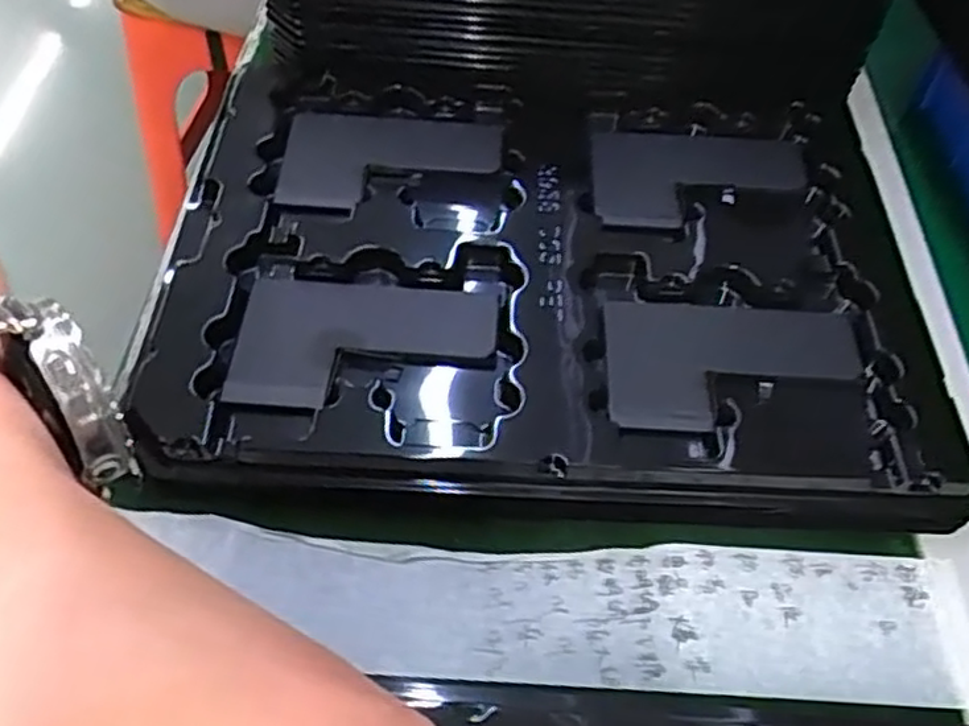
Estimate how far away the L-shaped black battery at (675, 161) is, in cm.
36.9
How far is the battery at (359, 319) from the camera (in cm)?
31.0
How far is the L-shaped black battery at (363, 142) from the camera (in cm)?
37.2
